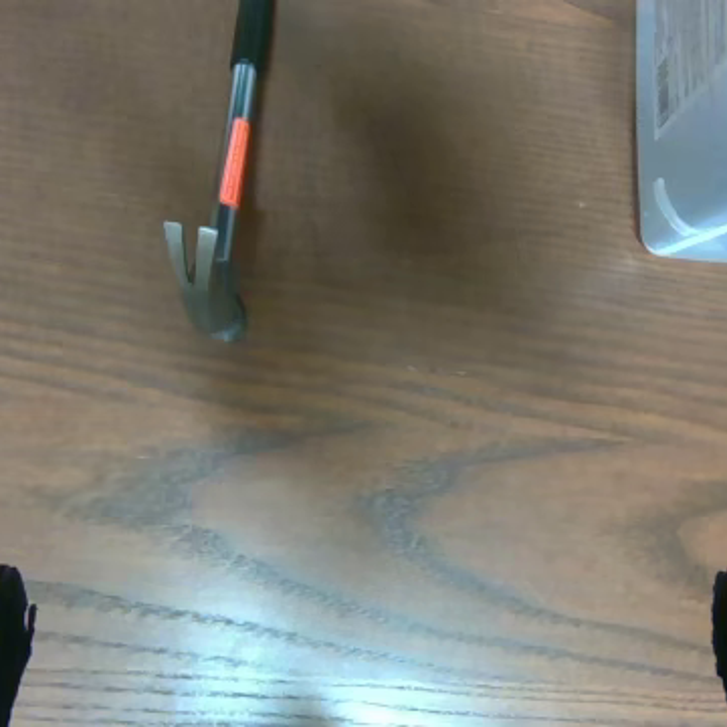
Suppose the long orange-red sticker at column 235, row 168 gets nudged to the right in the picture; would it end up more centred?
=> yes
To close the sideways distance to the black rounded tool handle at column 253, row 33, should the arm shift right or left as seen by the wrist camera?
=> left
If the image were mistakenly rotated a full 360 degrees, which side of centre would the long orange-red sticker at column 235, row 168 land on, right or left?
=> left
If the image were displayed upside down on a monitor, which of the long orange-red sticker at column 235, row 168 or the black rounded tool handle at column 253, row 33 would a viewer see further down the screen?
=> the black rounded tool handle
